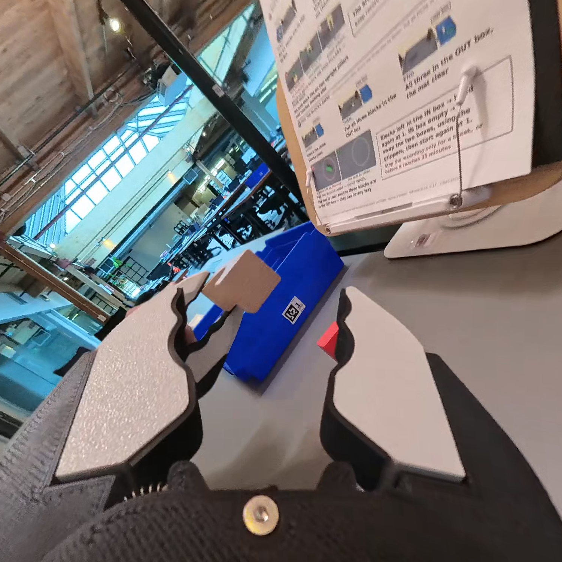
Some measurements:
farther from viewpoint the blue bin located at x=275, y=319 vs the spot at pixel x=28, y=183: the spot at pixel x=28, y=183
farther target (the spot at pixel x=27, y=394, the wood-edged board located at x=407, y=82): the spot at pixel x=27, y=394
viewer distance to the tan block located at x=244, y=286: 18.3 cm
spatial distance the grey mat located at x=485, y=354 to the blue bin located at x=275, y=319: 29.6 cm
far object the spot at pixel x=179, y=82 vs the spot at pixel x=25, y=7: the spot at pixel x=179, y=82
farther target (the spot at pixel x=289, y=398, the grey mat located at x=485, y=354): the spot at pixel x=289, y=398
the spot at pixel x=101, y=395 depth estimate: 7.0 cm
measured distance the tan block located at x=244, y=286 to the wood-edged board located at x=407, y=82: 24.5 cm
